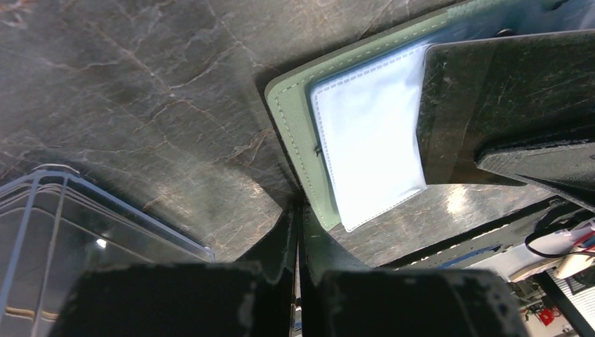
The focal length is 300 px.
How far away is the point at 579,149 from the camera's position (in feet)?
0.346

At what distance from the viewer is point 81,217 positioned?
9.8 cm

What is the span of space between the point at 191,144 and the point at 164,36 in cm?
3.6

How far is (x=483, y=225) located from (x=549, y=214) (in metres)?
0.093

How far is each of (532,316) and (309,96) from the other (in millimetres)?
5518

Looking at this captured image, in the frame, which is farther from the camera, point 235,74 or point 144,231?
point 144,231

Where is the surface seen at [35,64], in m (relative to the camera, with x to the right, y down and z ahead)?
(-0.059, -0.024, 0.067)

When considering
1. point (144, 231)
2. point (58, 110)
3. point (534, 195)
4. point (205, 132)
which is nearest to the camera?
point (58, 110)

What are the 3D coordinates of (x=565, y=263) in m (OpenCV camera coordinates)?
(0.531, 0.189, 0.607)

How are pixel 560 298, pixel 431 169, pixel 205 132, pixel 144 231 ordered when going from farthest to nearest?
1. pixel 560 298
2. pixel 431 169
3. pixel 144 231
4. pixel 205 132

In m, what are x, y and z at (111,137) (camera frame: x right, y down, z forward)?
(-0.055, -0.009, 0.087)

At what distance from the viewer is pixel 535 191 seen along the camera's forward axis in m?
0.254

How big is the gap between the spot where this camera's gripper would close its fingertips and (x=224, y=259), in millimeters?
58

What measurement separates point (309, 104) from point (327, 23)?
0.024 meters

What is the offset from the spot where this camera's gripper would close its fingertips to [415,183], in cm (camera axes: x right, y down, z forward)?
(5.9, -1.1, 0.3)

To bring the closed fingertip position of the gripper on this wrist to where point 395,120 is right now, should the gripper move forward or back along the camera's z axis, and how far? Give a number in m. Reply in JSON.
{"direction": "back", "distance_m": 0.037}

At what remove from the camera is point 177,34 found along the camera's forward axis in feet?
0.234

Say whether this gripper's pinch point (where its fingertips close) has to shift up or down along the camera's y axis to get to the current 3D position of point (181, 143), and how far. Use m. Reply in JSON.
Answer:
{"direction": "up", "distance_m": 0.027}

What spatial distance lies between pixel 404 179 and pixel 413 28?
0.075m

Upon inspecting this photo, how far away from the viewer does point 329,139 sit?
10.7cm

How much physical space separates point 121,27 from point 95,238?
7.7cm

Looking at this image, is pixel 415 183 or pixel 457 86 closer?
pixel 457 86

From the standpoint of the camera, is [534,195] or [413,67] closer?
[413,67]

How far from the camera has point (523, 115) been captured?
4.37 inches

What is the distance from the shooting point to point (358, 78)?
0.305 feet

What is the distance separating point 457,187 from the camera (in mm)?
194

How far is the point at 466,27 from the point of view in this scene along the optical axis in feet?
0.309
